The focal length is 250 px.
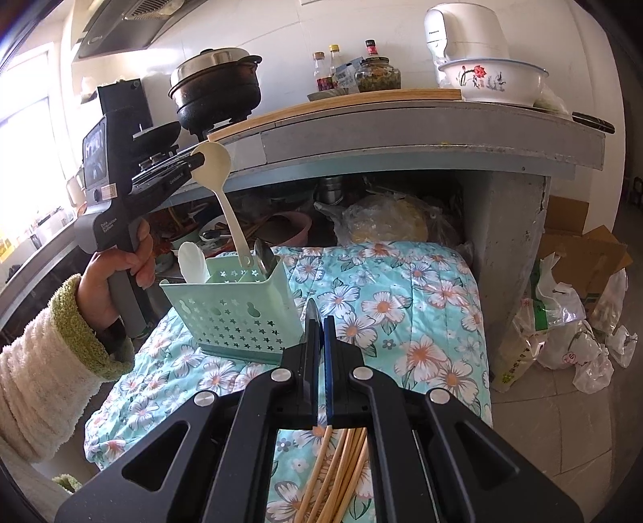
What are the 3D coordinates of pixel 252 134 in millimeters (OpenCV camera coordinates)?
(-111, -220, 365)

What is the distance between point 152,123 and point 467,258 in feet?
5.33

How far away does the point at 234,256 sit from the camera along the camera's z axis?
0.32 metres

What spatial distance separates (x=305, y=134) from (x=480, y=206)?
1.221ft

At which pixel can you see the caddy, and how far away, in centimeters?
[237,310], 28.5 centimeters

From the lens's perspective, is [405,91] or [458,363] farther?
[405,91]

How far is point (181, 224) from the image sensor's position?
3.823 feet

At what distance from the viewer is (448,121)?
0.863 ft

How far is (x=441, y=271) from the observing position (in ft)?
1.30

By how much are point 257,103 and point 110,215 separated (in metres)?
0.67

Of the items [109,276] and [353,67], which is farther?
[353,67]

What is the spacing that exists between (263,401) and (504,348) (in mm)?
743

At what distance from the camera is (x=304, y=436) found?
0.23m

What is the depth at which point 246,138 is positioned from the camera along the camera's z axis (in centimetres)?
37.1

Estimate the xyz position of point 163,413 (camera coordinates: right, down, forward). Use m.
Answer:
(-0.232, 0.221, 0.266)

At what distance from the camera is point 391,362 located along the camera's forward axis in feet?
0.91

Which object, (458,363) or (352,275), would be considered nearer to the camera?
(458,363)

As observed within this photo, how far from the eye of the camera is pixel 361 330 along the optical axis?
0.34 metres
